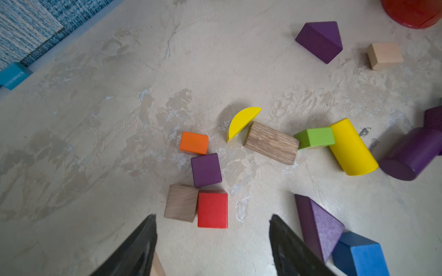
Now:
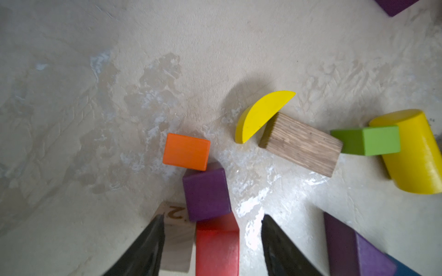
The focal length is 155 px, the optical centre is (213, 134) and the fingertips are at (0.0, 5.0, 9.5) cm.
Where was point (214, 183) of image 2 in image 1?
[211, 161]
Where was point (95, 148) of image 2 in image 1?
[135, 146]
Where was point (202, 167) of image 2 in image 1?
[203, 152]
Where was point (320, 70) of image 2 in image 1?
[283, 96]
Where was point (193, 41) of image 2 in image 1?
[199, 81]
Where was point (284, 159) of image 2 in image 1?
[261, 154]
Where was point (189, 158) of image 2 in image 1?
[195, 146]
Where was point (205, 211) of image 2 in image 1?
[205, 179]
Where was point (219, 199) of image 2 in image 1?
[214, 172]
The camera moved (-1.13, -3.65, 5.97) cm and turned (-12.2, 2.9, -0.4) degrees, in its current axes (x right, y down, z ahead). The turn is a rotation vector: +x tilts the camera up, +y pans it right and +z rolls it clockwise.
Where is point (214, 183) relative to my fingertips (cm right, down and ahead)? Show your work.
In image 1: (211, 161)
Lens distortion: small
Without the rotation = (211, 161) rotated by (12.2, -2.9, 0.4) degrees = (203, 128)
Parallax in y = 128 - 183 = -55 px
Pixels from centre = 128 - 134 = -6 px
Depth = (focal length * move down - pixels from centre * move ahead) / parallax = (155 * (-3.65) - (-6) * 5.97) / (-55) = (-565.75 - (-35.82)) / (-55) = -529.93 / (-55) = 9.6 cm
Right of the camera ~ 0.0 cm
Down from the camera ~ 2.9 cm
From the fingertips = (right, down, depth) - fingertips = (0.0, 2.9, 9.6) - (0.0, 5.0, 9.5) = (0.0, -2.1, 0.1) cm
Would closing now pinch that exact spot? no
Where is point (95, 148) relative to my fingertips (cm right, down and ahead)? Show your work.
In image 1: (135, 146)
Lens distortion: small
Without the rotation = (135, 146) rotated by (12.2, -2.9, 0.4) degrees = (124, 112)
Parallax in y = 112 - 148 = -36 px
Pixels from centre = 112 - 134 = -22 px
Depth = (focal length * move down - pixels from centre * move ahead) / parallax = (155 * (-3.65) - (-22) * 5.97) / (-36) = (-565.75 - (-131.34)) / (-36) = -434.41 / (-36) = 12.1 cm
Right of the camera = (x - centre x) * depth / focal length = (95 - 213) * 12.1 / 155 = -9.2 cm
Down from the camera = (y - centre y) * depth / focal length = (148 - 134) * 12.1 / 155 = 1.1 cm
From the fingertips = (right, down, depth) - fingertips = (-9.2, 1.1, 12.1) - (0.0, 5.0, 9.5) = (-9.2, -3.9, 2.6) cm
Would closing now pinch that exact spot? no
